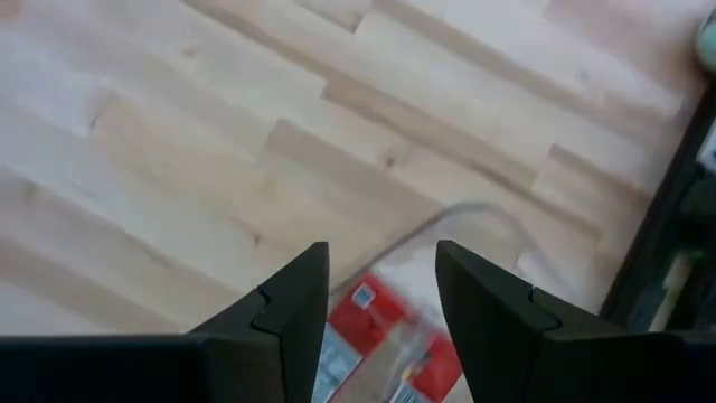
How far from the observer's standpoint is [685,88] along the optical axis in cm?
29.9

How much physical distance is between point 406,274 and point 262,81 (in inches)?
7.44

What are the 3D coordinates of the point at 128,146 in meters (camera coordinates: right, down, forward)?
(-0.175, -0.041, 0.279)

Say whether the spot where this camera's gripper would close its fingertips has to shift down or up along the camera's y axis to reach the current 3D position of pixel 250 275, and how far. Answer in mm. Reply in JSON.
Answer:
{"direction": "down", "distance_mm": 41}

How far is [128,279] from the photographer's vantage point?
0.276 metres

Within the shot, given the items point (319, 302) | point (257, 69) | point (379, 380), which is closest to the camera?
point (319, 302)

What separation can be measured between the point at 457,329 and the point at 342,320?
187 millimetres

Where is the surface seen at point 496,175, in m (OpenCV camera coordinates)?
(0.113, -0.019, 0.291)

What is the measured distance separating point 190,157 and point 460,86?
0.722 feet

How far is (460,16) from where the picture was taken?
11.54 inches

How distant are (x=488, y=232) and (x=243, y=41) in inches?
9.67

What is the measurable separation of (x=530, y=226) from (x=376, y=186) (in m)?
0.129

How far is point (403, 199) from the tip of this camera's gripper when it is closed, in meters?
0.181

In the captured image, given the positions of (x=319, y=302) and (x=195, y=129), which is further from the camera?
(x=195, y=129)

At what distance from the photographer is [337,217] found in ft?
0.934

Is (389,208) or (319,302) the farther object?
(389,208)

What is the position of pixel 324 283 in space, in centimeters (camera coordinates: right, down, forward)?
(-0.8, 2.2, 9.3)

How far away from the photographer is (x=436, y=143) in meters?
0.290

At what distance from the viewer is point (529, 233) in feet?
0.956

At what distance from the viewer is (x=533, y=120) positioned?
11.56 inches

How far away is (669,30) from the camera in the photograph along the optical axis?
300 millimetres

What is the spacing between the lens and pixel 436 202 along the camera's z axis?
11.36 inches

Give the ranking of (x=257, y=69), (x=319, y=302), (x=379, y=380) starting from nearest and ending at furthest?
(x=319, y=302) < (x=379, y=380) < (x=257, y=69)

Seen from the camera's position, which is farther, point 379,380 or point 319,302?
point 379,380

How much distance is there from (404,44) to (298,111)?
10.1 cm

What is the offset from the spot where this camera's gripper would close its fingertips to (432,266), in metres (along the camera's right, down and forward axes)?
(0.050, 0.034, 0.176)

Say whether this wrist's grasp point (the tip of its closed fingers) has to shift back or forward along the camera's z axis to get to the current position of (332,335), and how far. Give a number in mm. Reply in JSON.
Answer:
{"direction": "forward", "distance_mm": 155}
